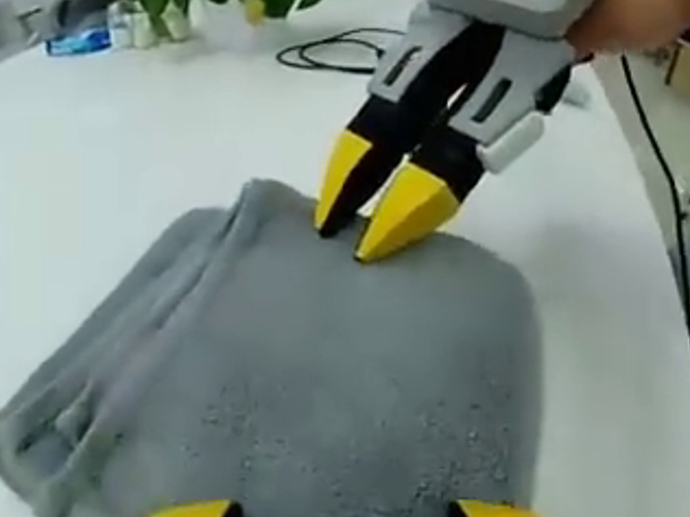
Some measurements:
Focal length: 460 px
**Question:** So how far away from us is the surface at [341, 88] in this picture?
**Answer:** 50.6 cm

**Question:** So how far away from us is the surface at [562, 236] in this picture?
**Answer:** 29.9 cm

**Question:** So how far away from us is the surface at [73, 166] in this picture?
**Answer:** 34.9 cm

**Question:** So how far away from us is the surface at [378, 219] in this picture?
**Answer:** 20.4 cm

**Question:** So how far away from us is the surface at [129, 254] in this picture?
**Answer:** 25.9 cm

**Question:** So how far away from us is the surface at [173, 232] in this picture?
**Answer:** 22.0 cm

